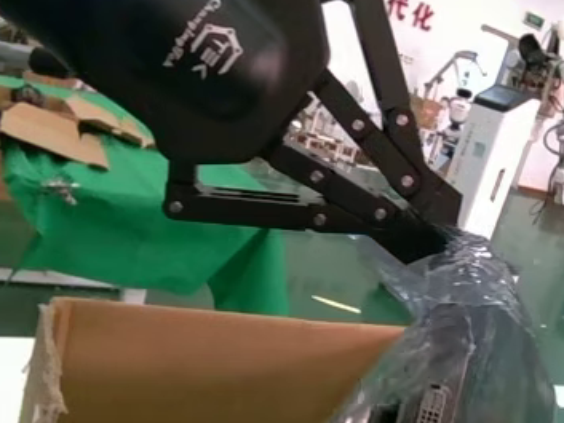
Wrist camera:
* **viewer distance to the stand at (521, 112):** 2.9 m.
* **measured depth of the spot at pixel (154, 184):** 1.4 m.
* **less depth (the spot at pixel (486, 3) vs the spot at pixel (285, 371)):** The spot at pixel (285, 371).
* **farther from viewpoint the spot at pixel (473, 112) vs the spot at pixel (467, 50):** The spot at pixel (467, 50).
* **measured distance the spot at pixel (515, 120) to the spot at pixel (357, 7):** 2.9 m.
* **range the stand at (521, 112) to the spot at pixel (473, 112):** 0.2 m.
